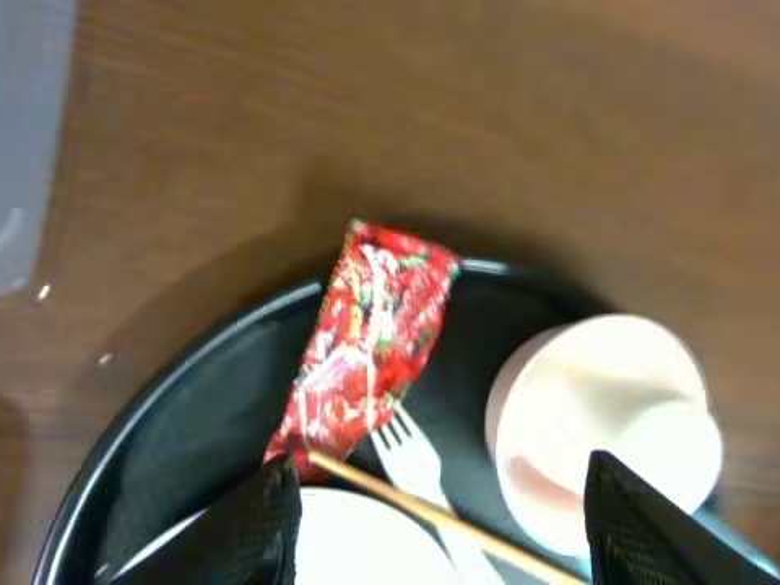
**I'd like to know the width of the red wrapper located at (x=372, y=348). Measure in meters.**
Close to 0.054 meters.

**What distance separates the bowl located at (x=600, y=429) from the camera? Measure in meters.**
Its depth is about 0.247 meters.

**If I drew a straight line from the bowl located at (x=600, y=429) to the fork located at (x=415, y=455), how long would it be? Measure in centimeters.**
They're about 9.5 centimeters apart.

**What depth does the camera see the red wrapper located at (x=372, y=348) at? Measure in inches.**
It's roughly 9.9 inches from the lens.

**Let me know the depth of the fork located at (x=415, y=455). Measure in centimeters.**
Maybe 27.4 centimeters.

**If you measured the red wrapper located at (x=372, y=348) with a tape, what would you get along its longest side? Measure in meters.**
0.113 meters or so.

